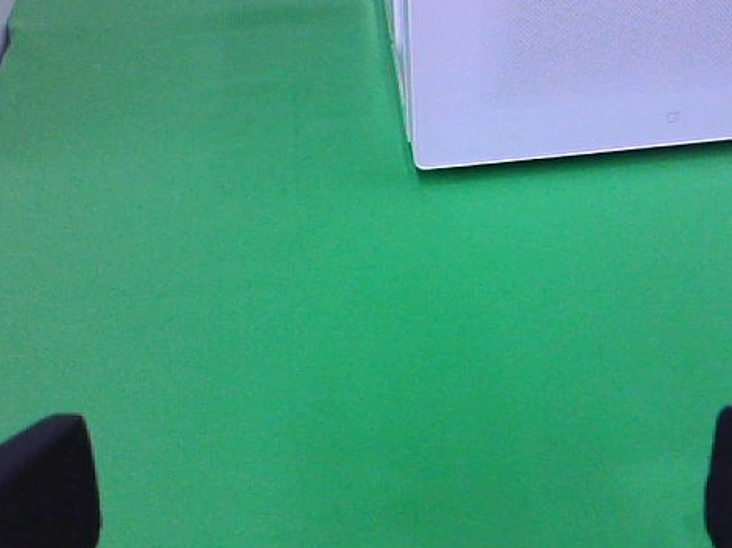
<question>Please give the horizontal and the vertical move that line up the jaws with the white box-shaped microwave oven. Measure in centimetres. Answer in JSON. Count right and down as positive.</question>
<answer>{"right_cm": 9.3, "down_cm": -3.3}</answer>
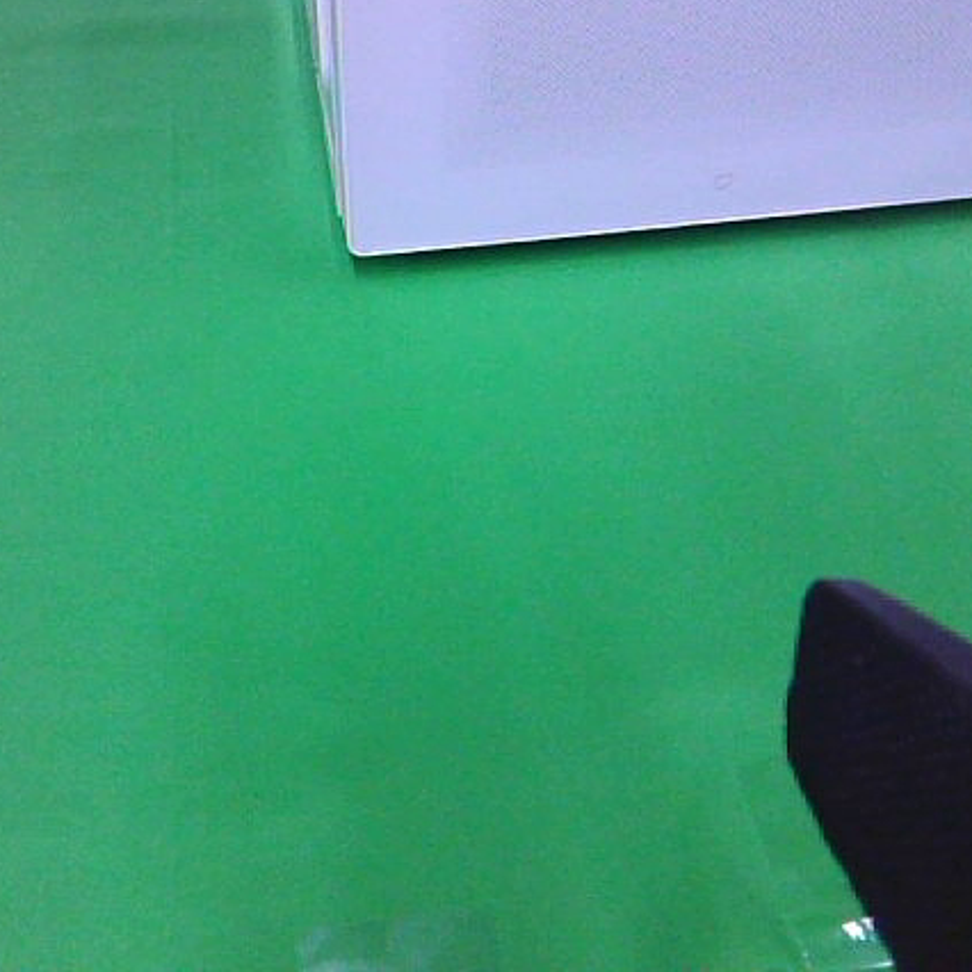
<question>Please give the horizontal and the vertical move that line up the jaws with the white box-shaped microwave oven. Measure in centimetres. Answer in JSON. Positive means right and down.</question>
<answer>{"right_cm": 10.1, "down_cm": -2.6}</answer>
